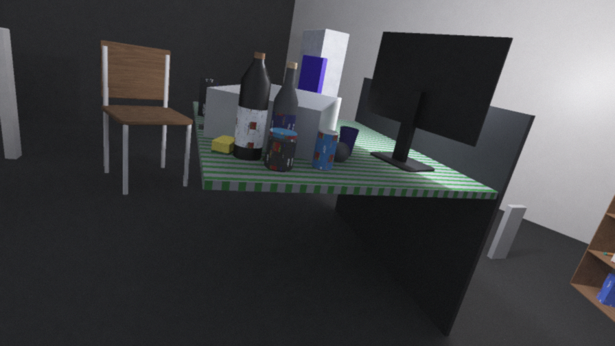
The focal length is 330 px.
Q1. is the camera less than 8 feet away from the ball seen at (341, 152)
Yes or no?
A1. yes

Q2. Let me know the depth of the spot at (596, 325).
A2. 5.3 feet

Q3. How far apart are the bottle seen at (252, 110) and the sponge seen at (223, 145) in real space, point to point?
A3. 0.5 feet

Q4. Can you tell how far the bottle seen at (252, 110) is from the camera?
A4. 3.2 feet

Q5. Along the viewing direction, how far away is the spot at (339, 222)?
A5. 7.2 feet

